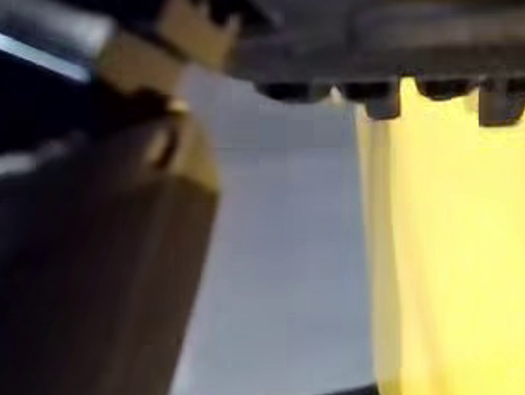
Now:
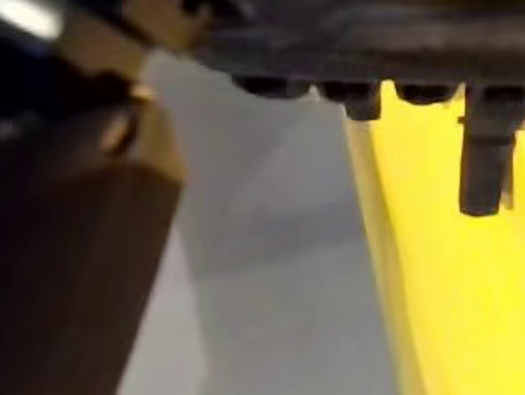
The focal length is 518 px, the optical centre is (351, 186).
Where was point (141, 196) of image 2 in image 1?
on the gripper
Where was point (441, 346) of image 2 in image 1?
[430, 208]
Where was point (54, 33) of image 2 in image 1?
moved
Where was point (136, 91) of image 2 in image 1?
on the gripper
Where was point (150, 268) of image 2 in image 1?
on the gripper
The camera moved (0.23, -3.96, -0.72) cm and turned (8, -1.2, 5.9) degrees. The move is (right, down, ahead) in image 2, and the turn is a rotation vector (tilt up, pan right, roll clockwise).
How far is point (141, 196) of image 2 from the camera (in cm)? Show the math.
In image 1: it moves with the camera, so can't triangulate
Depth by eye: about 5.6 cm
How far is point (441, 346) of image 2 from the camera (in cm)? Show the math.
In image 1: (430, 208)
Lens distortion: small
With the camera's turn undone = (430, 208) rotated by (-8, 1.2, -5.9) degrees = (448, 272)
Shift in y = 272 - 346 = -74 px
Pixels from centre = 272 - 186 = 86 px
Depth = (focal length * move down - pixels from centre * move ahead) / shift = (518 * (-3.96) - 86 * (-0.72)) / (-74) = (-2051.28 - (-61.92)) / (-74) = -1989.36 / (-74) = 26.9 cm
